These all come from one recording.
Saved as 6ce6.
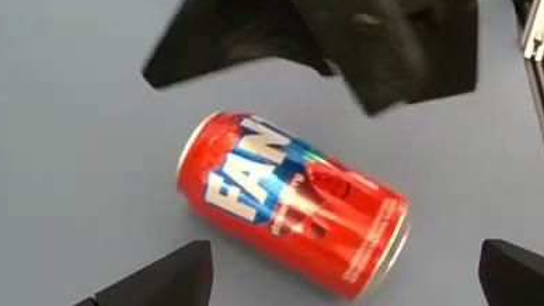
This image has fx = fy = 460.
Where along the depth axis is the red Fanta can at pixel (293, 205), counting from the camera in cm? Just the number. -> 22.4
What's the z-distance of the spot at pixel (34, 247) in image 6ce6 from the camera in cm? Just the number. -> 26.1
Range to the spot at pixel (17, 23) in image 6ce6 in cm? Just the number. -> 36.2
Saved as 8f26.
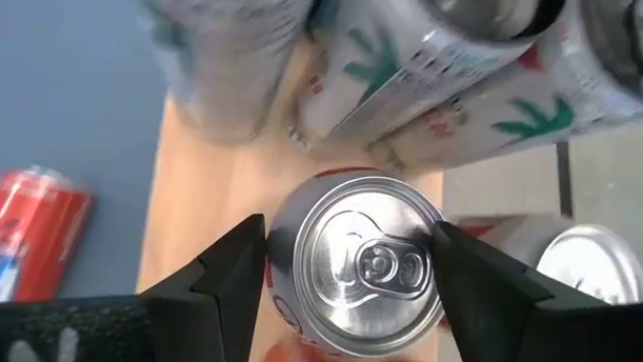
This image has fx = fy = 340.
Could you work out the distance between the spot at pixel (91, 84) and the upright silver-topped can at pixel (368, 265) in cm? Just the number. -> 35.9
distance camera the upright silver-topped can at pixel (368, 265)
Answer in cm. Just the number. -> 9.9
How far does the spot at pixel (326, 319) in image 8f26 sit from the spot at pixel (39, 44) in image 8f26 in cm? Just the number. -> 39.9
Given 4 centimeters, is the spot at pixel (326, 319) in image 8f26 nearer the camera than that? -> Nope
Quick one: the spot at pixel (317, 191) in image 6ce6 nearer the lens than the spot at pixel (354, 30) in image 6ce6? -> Nope
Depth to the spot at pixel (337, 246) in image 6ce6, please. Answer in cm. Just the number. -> 22.1
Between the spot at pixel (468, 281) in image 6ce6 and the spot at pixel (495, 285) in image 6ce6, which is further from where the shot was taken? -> spot at pixel (468, 281) in image 6ce6
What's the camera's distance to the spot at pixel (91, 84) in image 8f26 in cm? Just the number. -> 33.4
